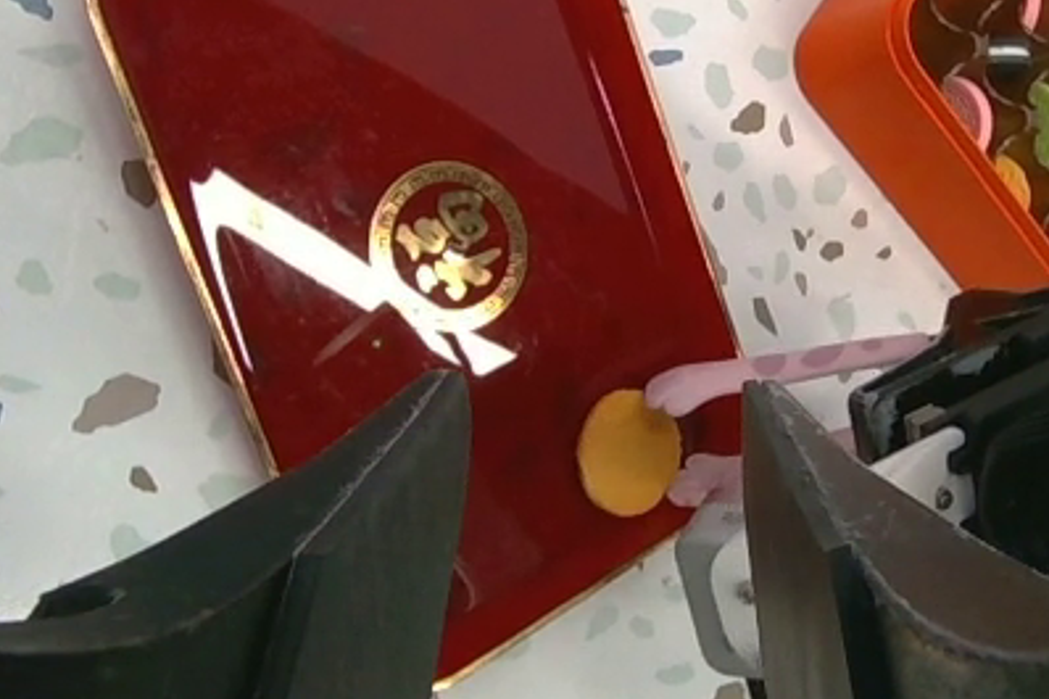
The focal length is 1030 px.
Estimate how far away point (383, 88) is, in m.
0.328
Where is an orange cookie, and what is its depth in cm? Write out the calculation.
Pixel: (628, 441)
Opposite edges: (629, 391), (629, 515)
Size in pixels = 515 − 391 = 124 px
True size ≈ 4.3 cm
Depth = focal length × true size ÷ size in pixels = 1030 × 4.3 ÷ 124 = 35.7 cm
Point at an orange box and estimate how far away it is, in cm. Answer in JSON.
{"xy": [886, 54], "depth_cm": 39.5}
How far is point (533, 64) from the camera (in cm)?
36.1
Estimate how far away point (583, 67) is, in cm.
37.2
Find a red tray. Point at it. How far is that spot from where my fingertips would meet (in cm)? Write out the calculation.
Where the fingertips would meet: at (603, 402), depth ≈ 14.8 cm
Red tray: at (383, 80), depth ≈ 32.8 cm
Forward = object depth − fingertip depth = 32.8 − 14.8 = 18.0 cm
Right of the fingertips ≈ -8.0 cm
Down from the fingertips ≈ -7.3 cm
Distance = √(forward² + right² + down²) = √(18.0² + (-8.0)² + (-7.3)²) = 21.0 cm
